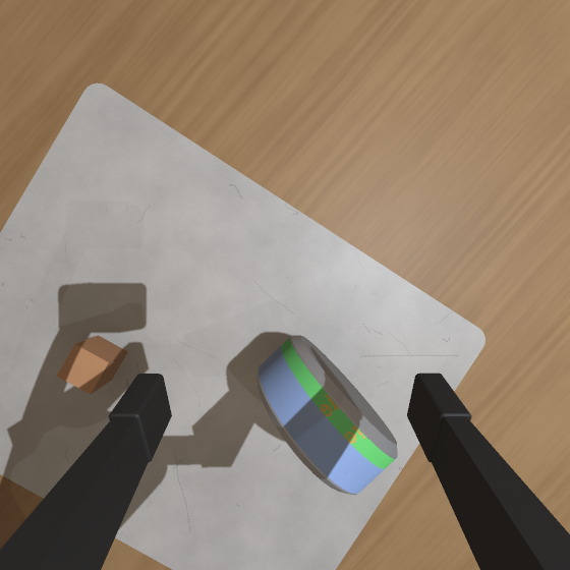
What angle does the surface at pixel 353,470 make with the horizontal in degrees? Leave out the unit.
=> 18
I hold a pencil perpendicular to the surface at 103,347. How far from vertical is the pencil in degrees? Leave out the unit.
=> 90
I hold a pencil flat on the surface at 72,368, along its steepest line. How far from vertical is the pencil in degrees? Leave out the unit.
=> 90
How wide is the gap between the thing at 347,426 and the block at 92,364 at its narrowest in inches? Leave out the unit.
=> 3.8
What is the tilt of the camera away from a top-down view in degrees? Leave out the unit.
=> 4
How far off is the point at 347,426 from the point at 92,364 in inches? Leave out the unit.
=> 6.3
